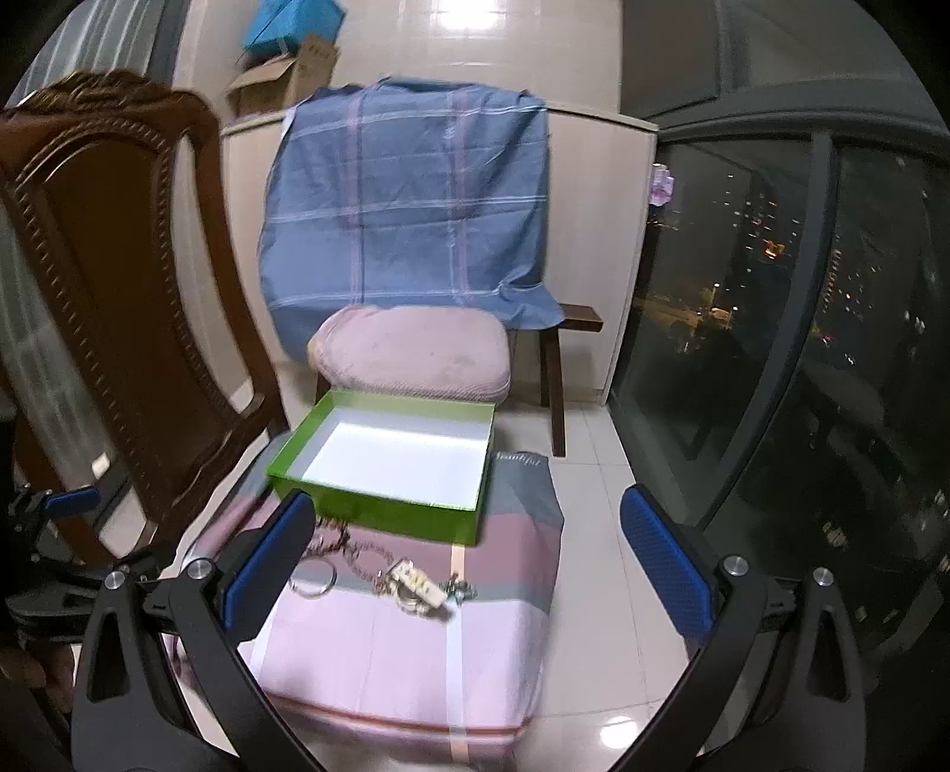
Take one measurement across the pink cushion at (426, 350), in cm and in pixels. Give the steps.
Physical span ≈ 39.0 cm
Edges: (310, 341), (508, 357)
Span in the image = √((508 - 310)² + (357 - 341)²) = 199 px
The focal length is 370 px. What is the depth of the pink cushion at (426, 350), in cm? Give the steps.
Distance from the camera = focal length × physical span / span in the image = 370 × 39.0 / 199 = 72.5 cm
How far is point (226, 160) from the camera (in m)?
0.961
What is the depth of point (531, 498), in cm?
47.0
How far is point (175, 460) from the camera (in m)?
0.315
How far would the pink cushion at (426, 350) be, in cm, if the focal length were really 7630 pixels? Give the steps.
Distance from the camera = focal length × physical span / span in the image = 7630 × 39.0 / 199 = 1495.3 cm
